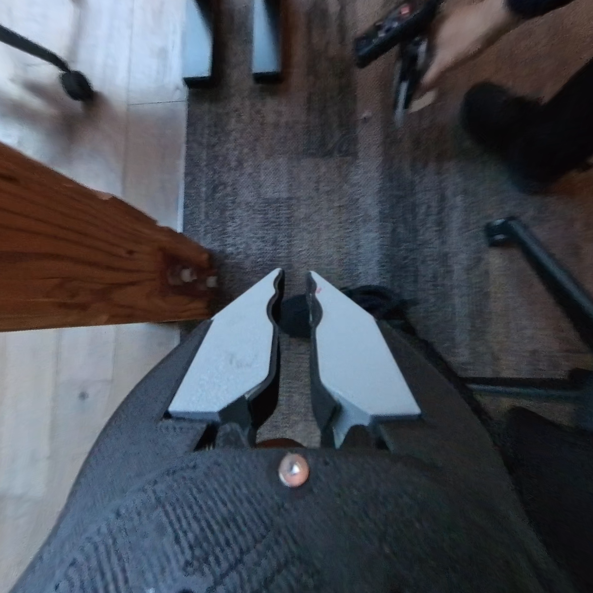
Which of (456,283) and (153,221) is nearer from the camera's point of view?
(153,221)

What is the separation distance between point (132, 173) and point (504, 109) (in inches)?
35.81

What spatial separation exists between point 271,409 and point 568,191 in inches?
34.34

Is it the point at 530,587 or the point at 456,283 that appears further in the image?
the point at 456,283

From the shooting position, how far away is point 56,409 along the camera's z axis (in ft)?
2.139

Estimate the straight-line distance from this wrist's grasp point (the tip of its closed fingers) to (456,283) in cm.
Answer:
58.3

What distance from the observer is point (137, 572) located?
38 mm

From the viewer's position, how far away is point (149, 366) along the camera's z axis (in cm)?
63.6

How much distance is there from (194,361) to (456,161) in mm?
772

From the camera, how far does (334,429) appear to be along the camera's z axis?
0.074 meters

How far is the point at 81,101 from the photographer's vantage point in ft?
2.313

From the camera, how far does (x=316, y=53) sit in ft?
2.171

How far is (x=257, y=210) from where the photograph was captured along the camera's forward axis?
645 mm

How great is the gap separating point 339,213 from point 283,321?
0.307 m

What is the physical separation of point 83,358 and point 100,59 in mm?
841

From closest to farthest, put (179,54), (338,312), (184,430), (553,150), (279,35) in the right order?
1. (184,430)
2. (338,312)
3. (553,150)
4. (279,35)
5. (179,54)

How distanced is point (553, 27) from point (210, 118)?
891 millimetres

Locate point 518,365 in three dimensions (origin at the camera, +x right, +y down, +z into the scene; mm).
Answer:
(505, 158, 566)

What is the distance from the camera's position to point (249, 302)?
0.343ft

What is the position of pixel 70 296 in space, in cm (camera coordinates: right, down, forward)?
(-25.7, 0.0, 28.3)

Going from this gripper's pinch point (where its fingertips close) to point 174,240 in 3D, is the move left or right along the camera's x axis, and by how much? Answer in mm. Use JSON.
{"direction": "left", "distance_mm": 241}

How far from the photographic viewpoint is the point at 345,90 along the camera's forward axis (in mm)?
649

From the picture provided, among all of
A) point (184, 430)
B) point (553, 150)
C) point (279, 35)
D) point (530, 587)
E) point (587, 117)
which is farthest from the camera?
point (279, 35)

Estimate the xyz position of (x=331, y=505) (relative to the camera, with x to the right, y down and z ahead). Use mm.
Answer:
(6, 38, 45)

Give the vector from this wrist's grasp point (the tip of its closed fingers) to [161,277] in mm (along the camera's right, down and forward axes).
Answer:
(-241, -19, 294)

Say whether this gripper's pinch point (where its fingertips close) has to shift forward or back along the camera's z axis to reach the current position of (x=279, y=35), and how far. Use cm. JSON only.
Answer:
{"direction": "forward", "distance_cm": 48.6}

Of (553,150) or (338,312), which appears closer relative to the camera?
(338,312)
